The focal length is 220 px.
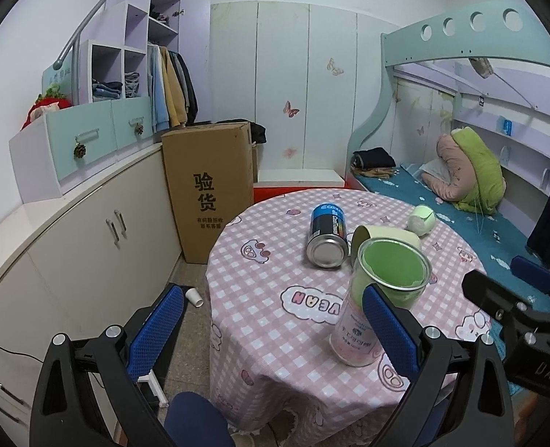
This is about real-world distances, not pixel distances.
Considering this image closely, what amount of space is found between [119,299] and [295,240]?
29.27 inches

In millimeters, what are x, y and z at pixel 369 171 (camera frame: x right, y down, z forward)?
(714, -393, 1569)

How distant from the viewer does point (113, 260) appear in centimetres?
67.5

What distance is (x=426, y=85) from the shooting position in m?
1.383

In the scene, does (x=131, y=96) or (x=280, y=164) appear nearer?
(x=131, y=96)

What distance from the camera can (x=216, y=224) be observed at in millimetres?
1266

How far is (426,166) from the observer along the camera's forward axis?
1.467 metres

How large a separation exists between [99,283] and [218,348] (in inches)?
23.58

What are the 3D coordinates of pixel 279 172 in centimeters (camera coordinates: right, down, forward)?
(3.5, -40.5, 176.2)

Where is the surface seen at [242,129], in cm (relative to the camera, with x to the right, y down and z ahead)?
(-15.7, -45.6, 101.9)

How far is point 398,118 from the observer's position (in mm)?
1595

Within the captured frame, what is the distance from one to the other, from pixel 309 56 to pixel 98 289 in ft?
6.286

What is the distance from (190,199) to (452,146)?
184.5 centimetres

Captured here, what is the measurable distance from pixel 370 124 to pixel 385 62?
0.586 m

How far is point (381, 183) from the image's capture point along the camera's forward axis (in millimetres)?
1484

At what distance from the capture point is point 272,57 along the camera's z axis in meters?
1.374

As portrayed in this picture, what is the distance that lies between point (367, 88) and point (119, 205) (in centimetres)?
187.8

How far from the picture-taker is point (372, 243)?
18.8 cm

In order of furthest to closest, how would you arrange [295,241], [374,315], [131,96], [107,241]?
[131,96]
[107,241]
[295,241]
[374,315]

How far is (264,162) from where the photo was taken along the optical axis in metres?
1.812

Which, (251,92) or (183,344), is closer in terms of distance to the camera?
(183,344)

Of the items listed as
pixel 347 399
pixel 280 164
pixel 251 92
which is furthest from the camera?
pixel 280 164

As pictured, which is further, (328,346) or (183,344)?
(183,344)
